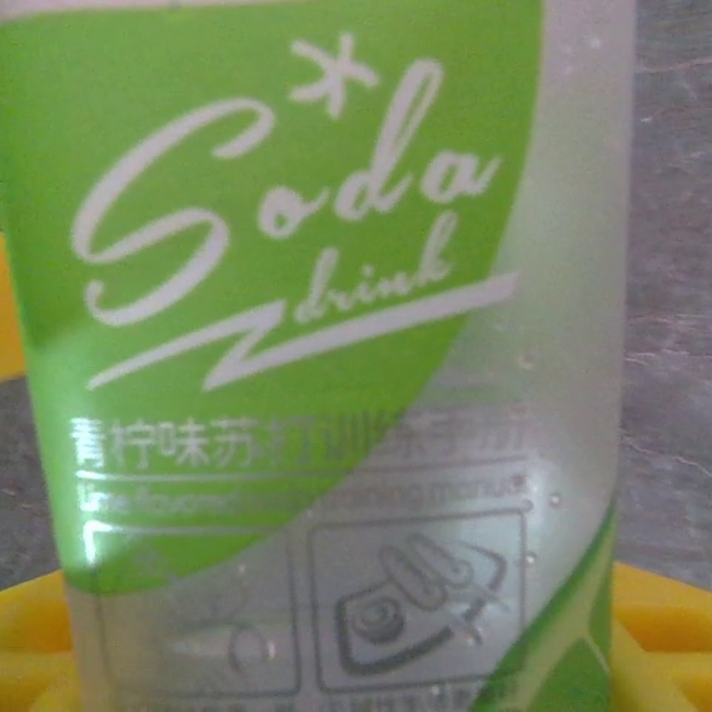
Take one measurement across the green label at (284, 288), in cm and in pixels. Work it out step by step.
True size: about 4.4 cm
Edges: (21, 307), (515, 272)
Size in the image = sqrt((515 - 21)^2 + (307 - 272)^2) = 495 px
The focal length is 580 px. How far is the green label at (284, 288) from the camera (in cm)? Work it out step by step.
Distance from the camera = focal length * true size / size in the image = 580 * 4.4 / 495 = 5.2 cm
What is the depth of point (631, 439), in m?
0.25
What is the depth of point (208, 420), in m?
0.05
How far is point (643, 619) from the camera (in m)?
0.07
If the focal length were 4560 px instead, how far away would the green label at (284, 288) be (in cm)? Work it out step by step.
Distance from the camera = focal length * true size / size in the image = 4560 * 4.4 / 495 = 40.5 cm
